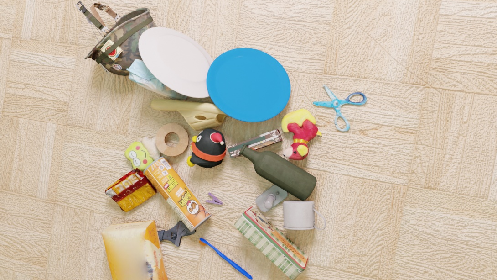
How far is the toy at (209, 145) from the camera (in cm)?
113.1
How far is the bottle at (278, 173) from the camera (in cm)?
108.1
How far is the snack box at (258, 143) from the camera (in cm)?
112.7
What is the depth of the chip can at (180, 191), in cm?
117.6
